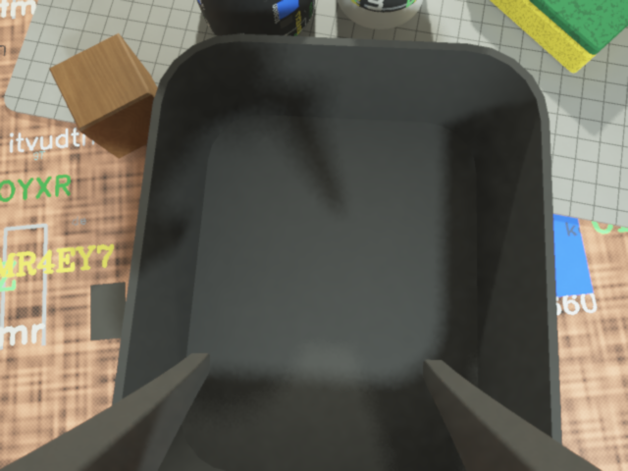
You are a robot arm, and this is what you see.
1. Tell me the distance from the viewpoint to the spot at pixel (238,209). Use centimeters.
22.9 cm
2. What's the distance to the spot at pixel (30,60) from the camera position in centimeters?
25.1 cm
3. What's the camera depth reading for the bin seen at (342,249) in centimeters?
22.4 cm
